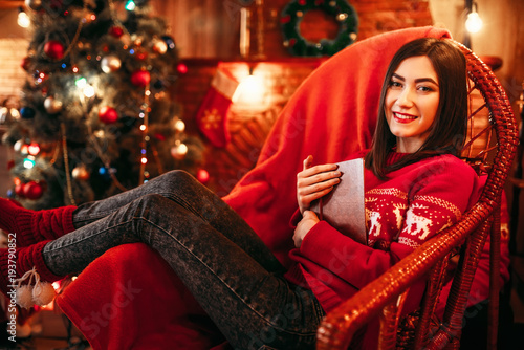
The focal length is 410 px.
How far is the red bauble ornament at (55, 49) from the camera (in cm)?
218.6
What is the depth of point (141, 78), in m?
2.39
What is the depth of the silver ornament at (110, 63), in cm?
226.2
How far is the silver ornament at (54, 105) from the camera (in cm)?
223.4
